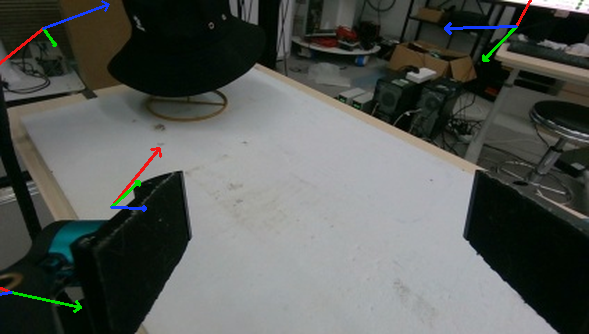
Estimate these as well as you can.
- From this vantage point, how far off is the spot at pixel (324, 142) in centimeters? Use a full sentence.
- In this image, the depth of the spot at pixel (324, 142) is roughly 55 cm.
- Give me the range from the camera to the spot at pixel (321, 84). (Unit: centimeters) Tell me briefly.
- The spot at pixel (321, 84) sits 255 cm from the camera.
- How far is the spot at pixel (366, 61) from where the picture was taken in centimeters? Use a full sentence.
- The estimated depth of the spot at pixel (366, 61) from the camera is 310 cm.
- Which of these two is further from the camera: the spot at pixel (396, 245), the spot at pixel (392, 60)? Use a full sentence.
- Between the spot at pixel (396, 245) and the spot at pixel (392, 60), the one lying at greater depth is the spot at pixel (392, 60).
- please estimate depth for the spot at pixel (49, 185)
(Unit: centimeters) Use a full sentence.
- The distance between the lens and the spot at pixel (49, 185) is 40 cm.
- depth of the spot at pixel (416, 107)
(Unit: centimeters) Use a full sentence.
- Along the camera's viewing axis, the spot at pixel (416, 107) is 180 cm out.
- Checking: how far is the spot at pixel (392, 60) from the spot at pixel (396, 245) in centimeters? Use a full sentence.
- The real-world distance between the spot at pixel (392, 60) and the spot at pixel (396, 245) is approximately 279 cm.
